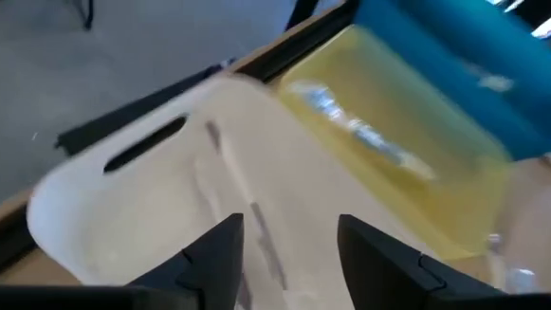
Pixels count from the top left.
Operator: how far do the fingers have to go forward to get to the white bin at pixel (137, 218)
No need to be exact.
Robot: 9cm
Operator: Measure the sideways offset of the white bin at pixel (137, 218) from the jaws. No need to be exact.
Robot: left 9cm
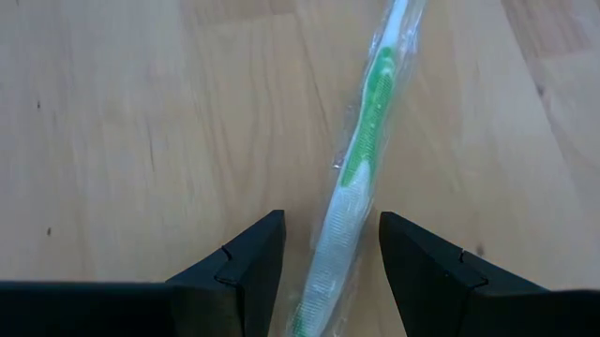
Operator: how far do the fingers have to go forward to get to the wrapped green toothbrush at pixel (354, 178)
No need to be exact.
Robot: 1cm
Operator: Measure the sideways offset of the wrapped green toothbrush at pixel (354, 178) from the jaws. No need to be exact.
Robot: right 1cm
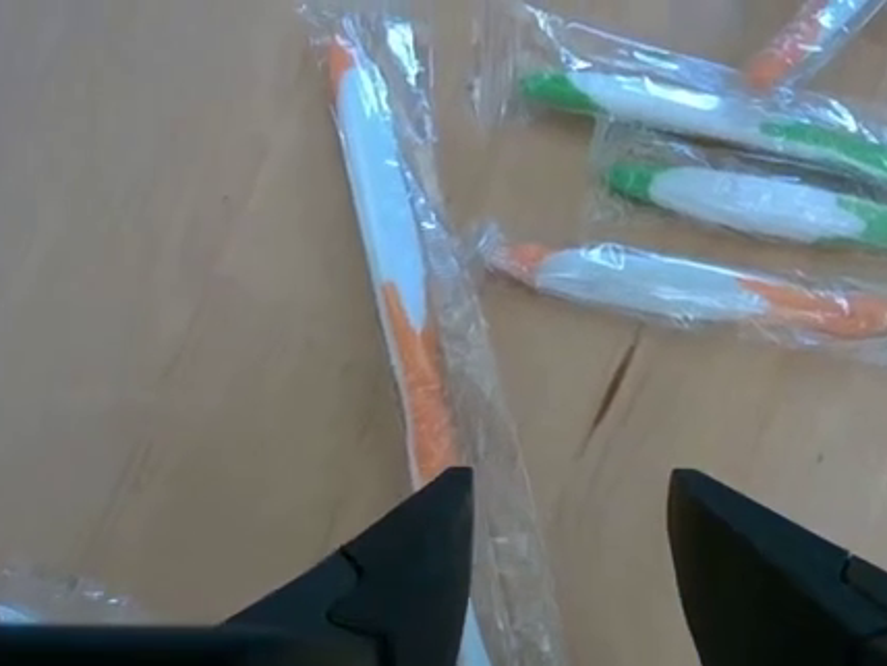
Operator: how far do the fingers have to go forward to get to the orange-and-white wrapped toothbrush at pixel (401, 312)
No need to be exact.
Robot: 5cm
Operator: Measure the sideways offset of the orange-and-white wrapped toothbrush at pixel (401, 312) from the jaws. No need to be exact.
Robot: left 3cm
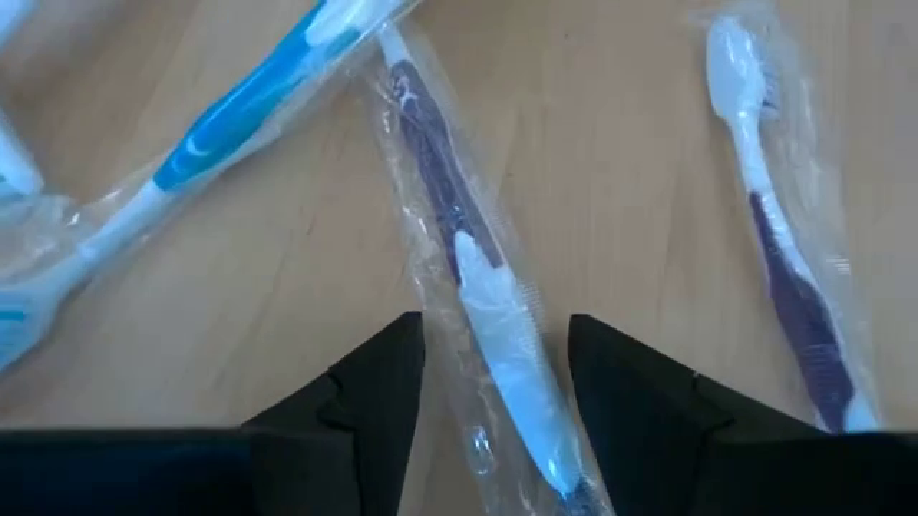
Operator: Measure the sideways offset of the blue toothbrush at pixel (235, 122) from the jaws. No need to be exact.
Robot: left 6cm
